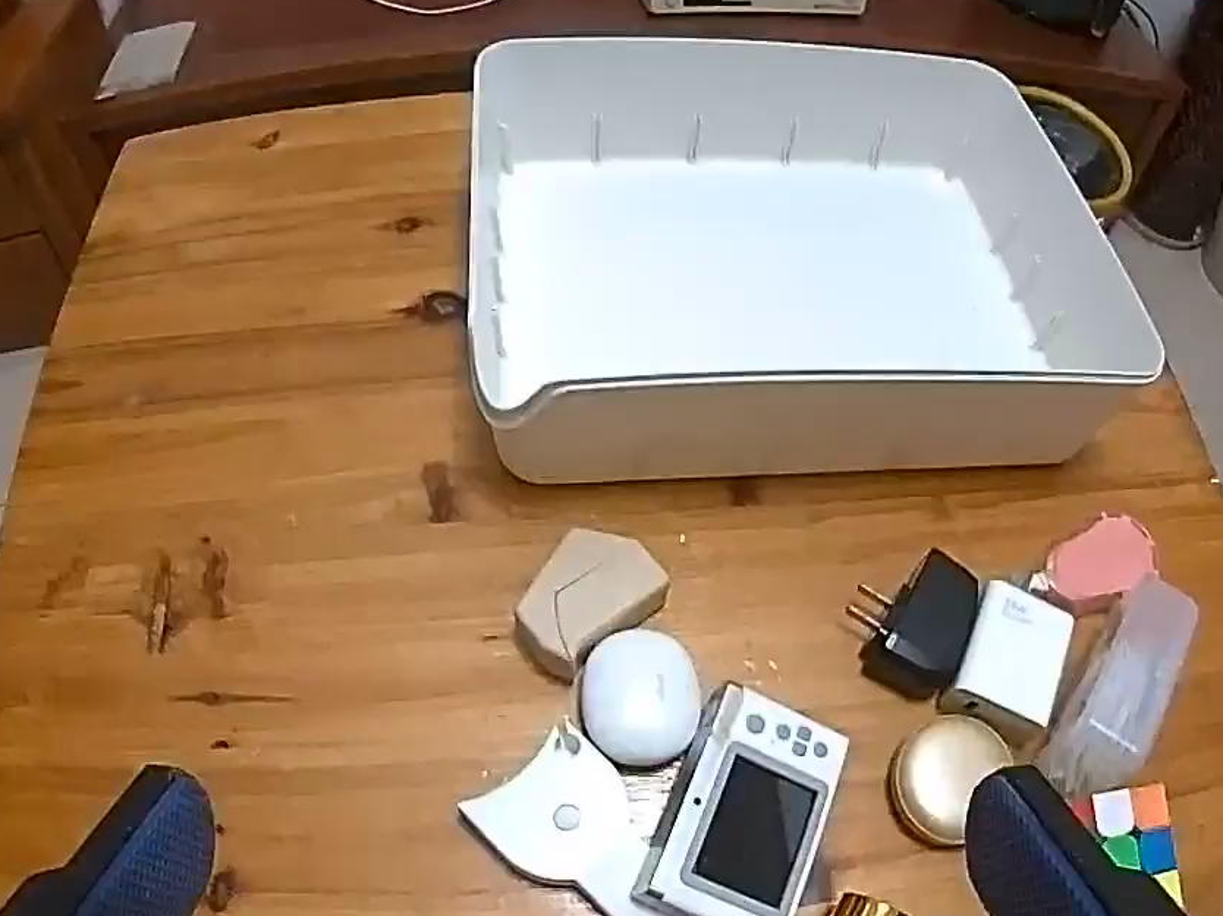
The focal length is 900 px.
- Is the gold compact the wrong answer to 'which is more to the right in this image, the gold compact or the colour cube seen at (x=1138, y=828)?'
- yes
- Suppose the photo is turned upside down. Does the white charger end up nearer the top than the colour cube seen at (x=1138, y=828)?
- no
